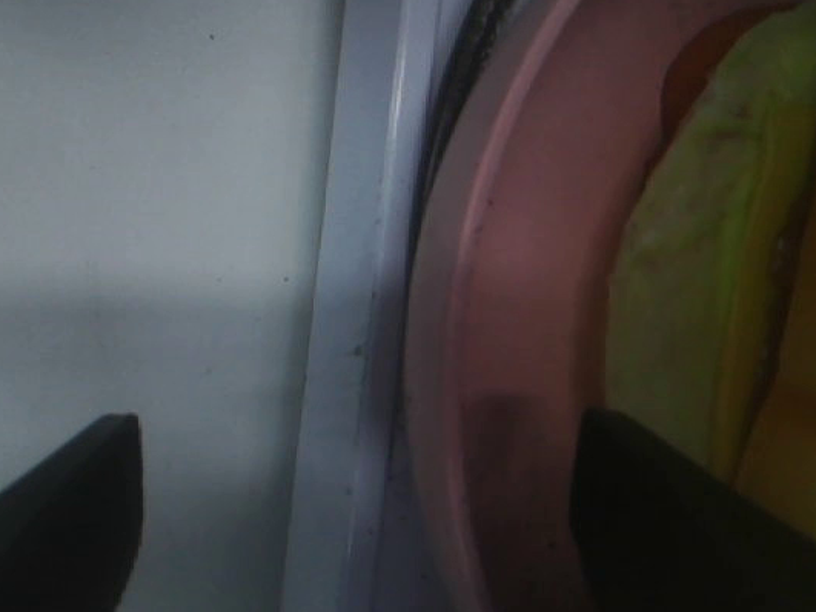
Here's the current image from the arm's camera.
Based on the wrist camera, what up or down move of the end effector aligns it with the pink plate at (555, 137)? Looks like 3.9 cm up.
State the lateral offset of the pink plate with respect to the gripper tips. About 4.4 cm to the right, I think.
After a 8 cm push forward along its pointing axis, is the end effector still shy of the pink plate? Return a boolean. false
